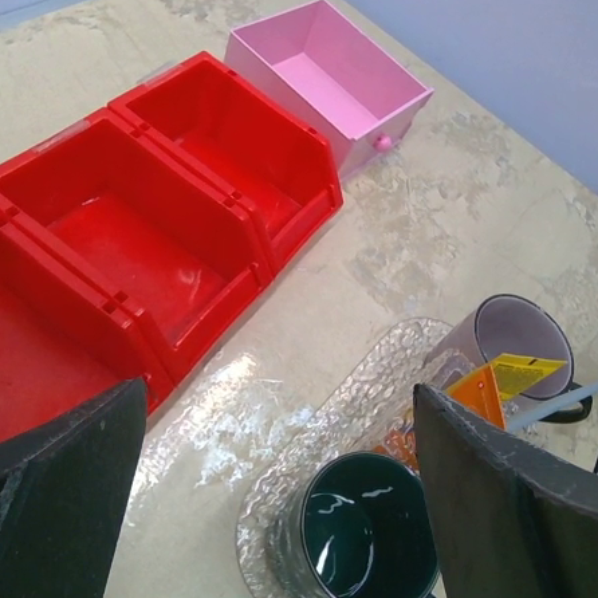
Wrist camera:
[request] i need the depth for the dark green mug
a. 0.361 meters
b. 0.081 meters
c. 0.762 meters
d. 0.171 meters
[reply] a.
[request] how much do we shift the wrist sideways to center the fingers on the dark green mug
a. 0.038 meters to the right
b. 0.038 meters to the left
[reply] a.
